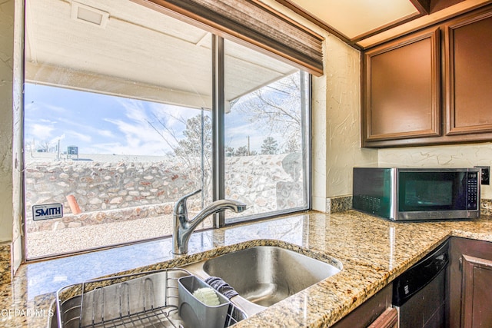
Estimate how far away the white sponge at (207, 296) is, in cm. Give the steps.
Endpoints: (197, 288), (219, 304)
Actual size ≈ 7.7 cm
Size in the image = √((219 - 197)² + (304 - 288)²) = 27 px
Focal length ≈ 250 px
Distance from the camera = focal length × actual size / size in the image = 250 × 7.7 / 27 = 71.3 cm
